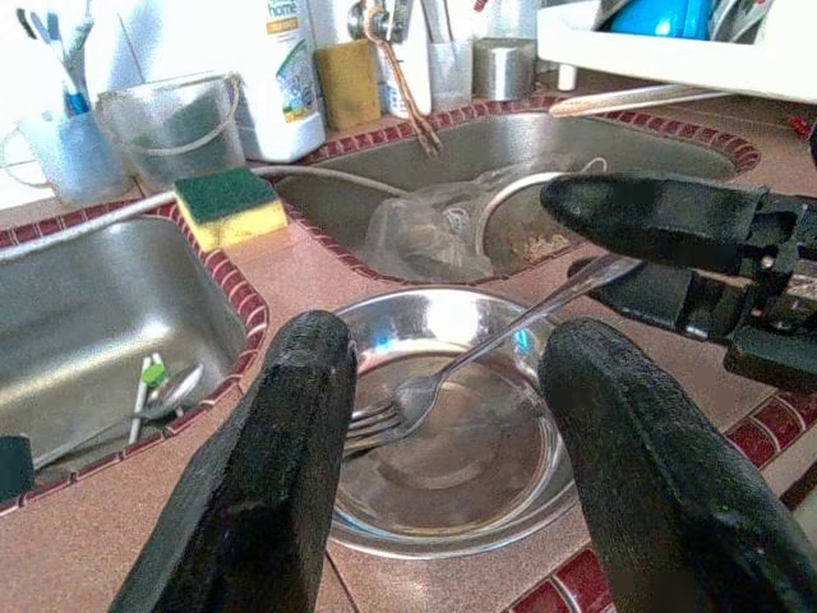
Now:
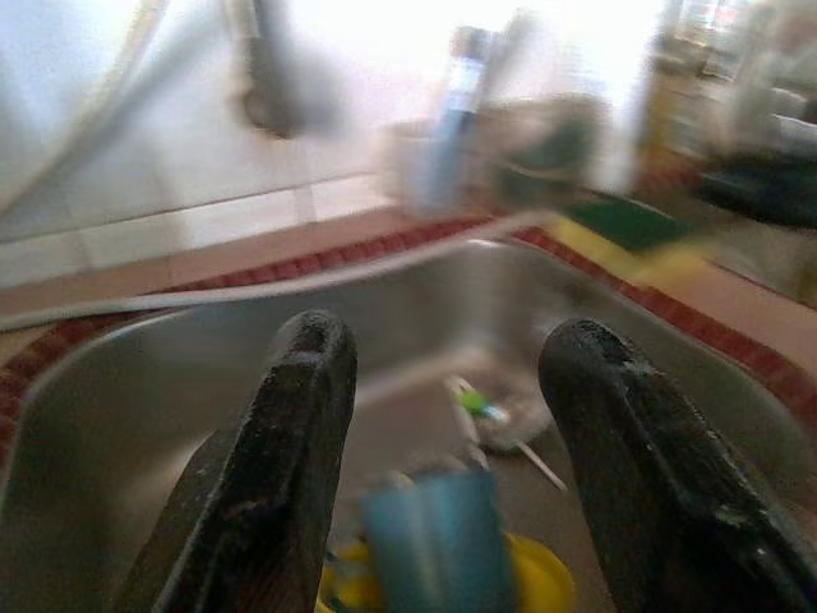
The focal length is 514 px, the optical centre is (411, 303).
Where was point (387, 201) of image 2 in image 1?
[54, 189]
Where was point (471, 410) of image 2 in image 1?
[150, 384]
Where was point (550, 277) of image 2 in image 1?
[184, 250]
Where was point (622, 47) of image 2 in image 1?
[244, 21]
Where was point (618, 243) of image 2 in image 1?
[196, 212]
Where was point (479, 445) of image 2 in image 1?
[141, 418]
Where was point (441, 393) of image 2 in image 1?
[132, 371]
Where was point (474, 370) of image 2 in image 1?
[171, 345]
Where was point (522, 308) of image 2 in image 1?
[182, 281]
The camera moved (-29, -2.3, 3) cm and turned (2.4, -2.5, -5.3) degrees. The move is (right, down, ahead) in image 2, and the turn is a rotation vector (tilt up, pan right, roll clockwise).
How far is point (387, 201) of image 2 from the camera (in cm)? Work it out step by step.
Same point in image 1: (54, 189)
Lens distortion: small
With the camera's turn undone = (54, 189) rotated by (-2.4, 2.5, 5.3) degrees = (100, 184)
Parallax in x = 100 - 387 = -287 px
Pixels from centre = 100 - 411 = -311 px
Depth = (focal length * move right - pixels from centre * move ahead) / parallax = (514 * (-29) - (-311) * 3) / (-287) = (-14906 - (-933)) / (-287) = -13973 / (-287) = 48.7 cm
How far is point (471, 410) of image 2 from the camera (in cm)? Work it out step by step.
Same point in image 1: (150, 384)
Lens distortion: small
With the camera's turn undone = (150, 384) rotated by (-2.4, 2.5, 5.3) degrees = (169, 381)
Parallax in x = 169 - 471 = -302 px
Pixels from centre = 169 - 411 = -242 px
Depth = (focal length * move right - pixels from centre * move ahead) / parallax = (514 * (-29) - (-242) * 3) / (-302) = (-14906 - (-726)) / (-302) = -14180 / (-302) = 47.0 cm
